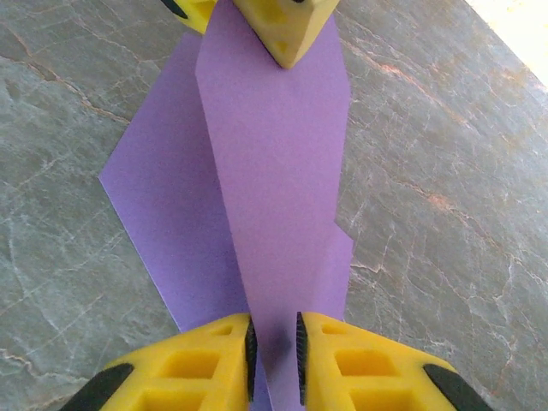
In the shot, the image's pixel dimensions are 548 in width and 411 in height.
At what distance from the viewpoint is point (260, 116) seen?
0.298 ft

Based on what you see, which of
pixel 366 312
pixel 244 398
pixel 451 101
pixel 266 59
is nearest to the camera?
pixel 244 398

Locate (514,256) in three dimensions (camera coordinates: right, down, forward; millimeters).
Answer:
(152, 34, 213)

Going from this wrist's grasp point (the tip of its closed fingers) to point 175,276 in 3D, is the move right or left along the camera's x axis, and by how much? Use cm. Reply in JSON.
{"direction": "left", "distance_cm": 3.5}

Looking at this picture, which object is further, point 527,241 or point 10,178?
point 527,241

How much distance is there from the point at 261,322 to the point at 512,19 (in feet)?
1.667

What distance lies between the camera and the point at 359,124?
0.204 m

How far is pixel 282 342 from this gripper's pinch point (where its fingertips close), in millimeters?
4

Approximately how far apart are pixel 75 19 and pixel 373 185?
0.164 m

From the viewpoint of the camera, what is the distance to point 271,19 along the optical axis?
0.286 ft

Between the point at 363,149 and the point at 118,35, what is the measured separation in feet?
0.454

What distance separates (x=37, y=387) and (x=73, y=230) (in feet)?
0.148

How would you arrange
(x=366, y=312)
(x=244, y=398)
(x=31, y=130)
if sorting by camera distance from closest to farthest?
1. (x=244, y=398)
2. (x=31, y=130)
3. (x=366, y=312)

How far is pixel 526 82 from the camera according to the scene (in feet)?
1.262

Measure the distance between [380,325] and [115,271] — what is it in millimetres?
108

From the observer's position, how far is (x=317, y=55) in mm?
106

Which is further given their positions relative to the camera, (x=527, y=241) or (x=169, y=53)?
(x=527, y=241)

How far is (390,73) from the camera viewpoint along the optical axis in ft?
0.824

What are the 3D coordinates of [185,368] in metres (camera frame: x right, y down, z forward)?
(-0.020, 0.036, 0.073)

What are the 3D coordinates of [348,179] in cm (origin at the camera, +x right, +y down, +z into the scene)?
(3.8, -1.2, 17.7)

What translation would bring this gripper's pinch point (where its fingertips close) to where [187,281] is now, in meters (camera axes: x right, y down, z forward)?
(-0.031, -0.008, 0.020)

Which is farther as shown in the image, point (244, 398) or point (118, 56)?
point (118, 56)

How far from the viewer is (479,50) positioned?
36.2 centimetres

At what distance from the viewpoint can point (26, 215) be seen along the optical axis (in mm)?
105

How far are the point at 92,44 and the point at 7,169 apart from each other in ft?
0.229

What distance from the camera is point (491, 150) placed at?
266 millimetres

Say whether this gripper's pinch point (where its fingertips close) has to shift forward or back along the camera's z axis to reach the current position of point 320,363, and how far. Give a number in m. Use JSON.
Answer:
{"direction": "back", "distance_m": 0.028}
